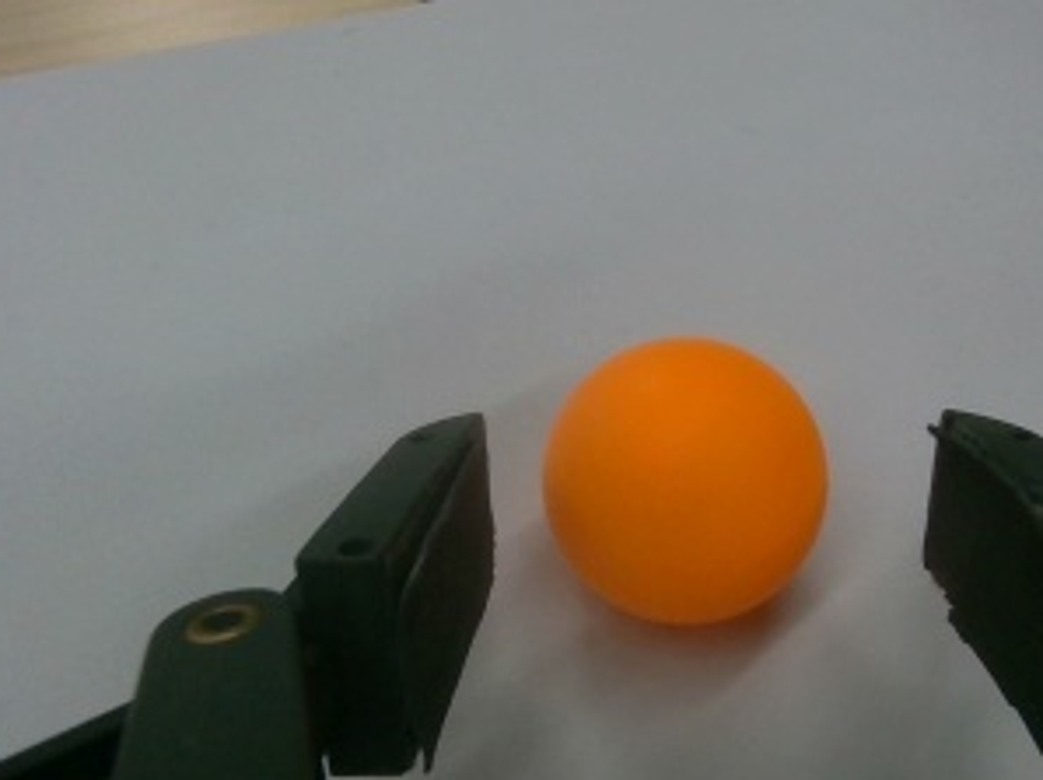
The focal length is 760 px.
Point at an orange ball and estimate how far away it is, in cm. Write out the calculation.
Position in the image: (684, 459)
Opposite edges: (544, 480), (824, 480)
Size in the image = 824 - 544 = 280 px
True size ≈ 3.7 cm
Depth = focal length * true size / size in the image = 760 * 3.7 / 280 = 10.0 cm
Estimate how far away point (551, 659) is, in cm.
11.1
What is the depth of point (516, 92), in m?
0.19
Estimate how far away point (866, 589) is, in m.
0.12
